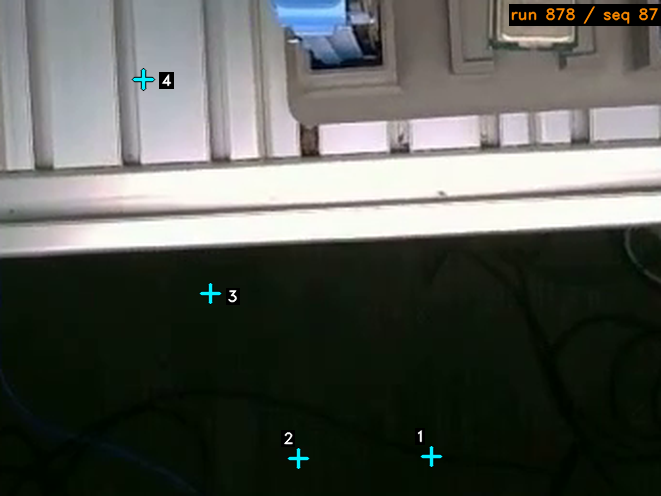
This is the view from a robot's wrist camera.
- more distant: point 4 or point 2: point 2
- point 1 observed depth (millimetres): 1213
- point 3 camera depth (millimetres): 1206
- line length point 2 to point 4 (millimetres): 977
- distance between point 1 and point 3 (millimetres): 428
